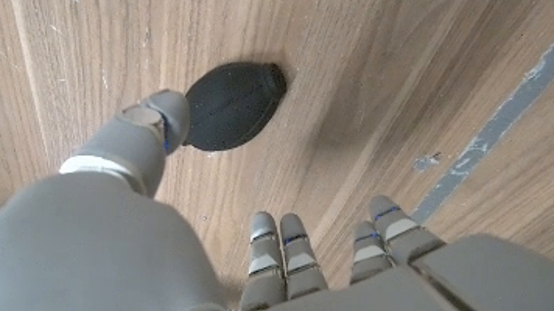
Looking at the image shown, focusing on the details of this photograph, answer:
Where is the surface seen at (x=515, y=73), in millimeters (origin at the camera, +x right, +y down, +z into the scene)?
(160, -48, 253)

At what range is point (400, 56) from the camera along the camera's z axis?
25.1cm

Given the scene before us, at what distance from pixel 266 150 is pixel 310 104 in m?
0.055

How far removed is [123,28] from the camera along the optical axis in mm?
252

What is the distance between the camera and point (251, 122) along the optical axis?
0.238 metres

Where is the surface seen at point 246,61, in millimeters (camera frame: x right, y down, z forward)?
(-23, -61, 260)

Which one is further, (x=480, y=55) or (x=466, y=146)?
(x=466, y=146)

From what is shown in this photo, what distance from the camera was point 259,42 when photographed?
25.2 centimetres

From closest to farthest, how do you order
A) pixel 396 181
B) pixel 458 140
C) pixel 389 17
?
pixel 389 17 < pixel 458 140 < pixel 396 181

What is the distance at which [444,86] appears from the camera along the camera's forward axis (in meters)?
0.261

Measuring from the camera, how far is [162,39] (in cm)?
25.5

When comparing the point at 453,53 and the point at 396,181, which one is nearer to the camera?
the point at 453,53

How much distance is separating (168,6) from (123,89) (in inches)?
3.02

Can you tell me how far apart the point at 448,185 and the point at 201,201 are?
0.233m

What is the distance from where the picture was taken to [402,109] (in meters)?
0.274

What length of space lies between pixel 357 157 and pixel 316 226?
0.091 m

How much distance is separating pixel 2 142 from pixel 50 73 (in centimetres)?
10.7

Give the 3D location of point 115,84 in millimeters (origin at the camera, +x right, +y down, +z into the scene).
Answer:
(-129, -50, 279)

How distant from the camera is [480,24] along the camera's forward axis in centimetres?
23.6

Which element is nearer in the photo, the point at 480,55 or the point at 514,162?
the point at 480,55

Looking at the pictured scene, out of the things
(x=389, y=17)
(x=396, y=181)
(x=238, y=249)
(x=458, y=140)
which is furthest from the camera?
(x=238, y=249)

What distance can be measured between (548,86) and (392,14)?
0.393ft

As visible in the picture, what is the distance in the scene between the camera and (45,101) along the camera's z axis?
294 mm
